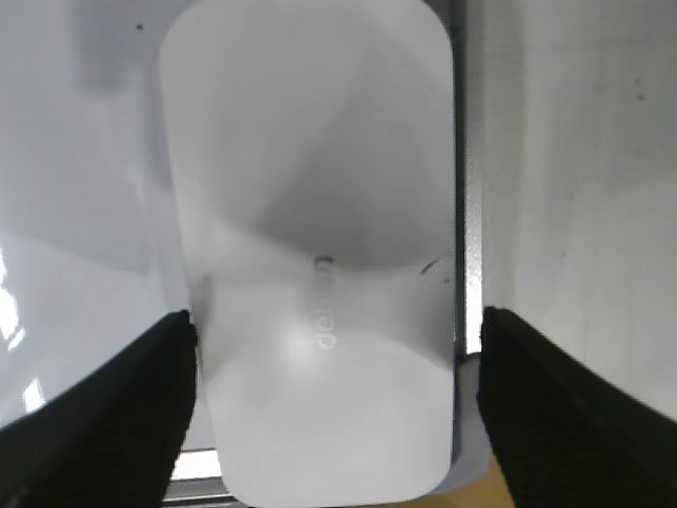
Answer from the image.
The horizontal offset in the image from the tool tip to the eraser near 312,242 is 0.5 cm to the left.
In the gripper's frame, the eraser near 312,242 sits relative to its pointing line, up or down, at 2.5 cm up.
